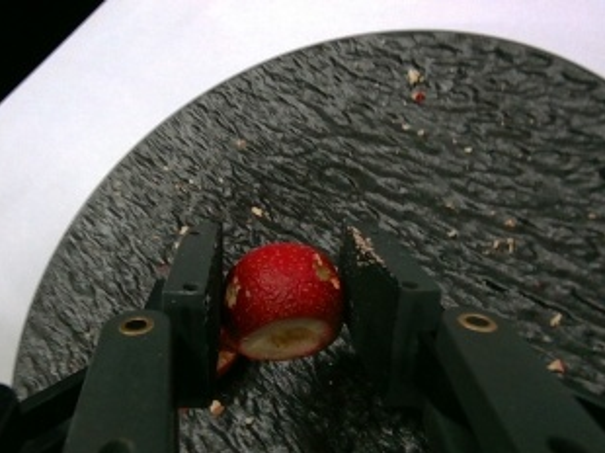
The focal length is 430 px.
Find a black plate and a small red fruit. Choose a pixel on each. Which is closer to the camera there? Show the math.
Black plate: pixel (473, 147), depth ≈ 12.8 cm
Small red fruit: pixel (283, 297), depth ≈ 8.8 cm
Depths: 8.8 < 12.8
Closer: small red fruit
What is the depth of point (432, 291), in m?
0.07
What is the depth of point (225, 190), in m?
0.18
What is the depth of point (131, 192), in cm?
19.4
